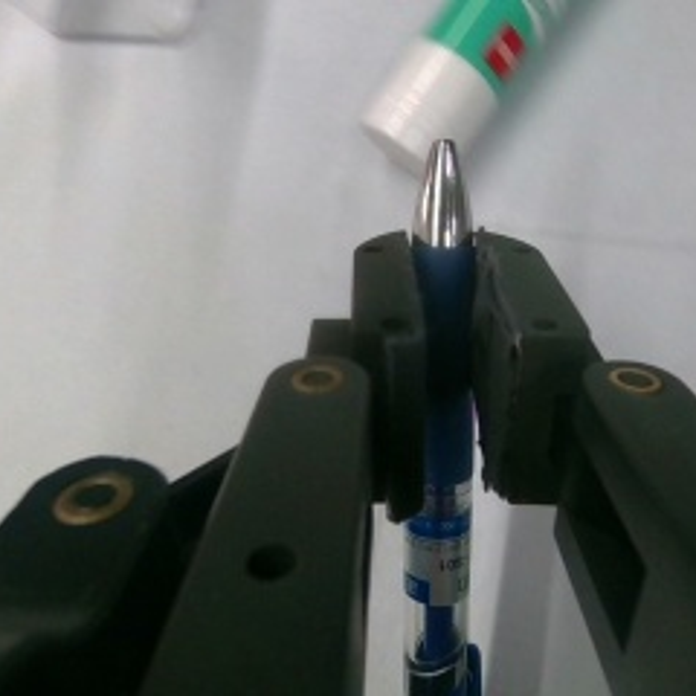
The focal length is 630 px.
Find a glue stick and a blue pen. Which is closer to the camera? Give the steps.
Glue stick: at (436, 100), depth ≈ 15.3 cm
Blue pen: at (442, 236), depth ≈ 10.4 cm
Depths: 10.4 < 15.3
Answer: blue pen
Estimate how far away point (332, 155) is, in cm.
18.3
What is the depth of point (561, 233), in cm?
16.3
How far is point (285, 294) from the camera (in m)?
0.183
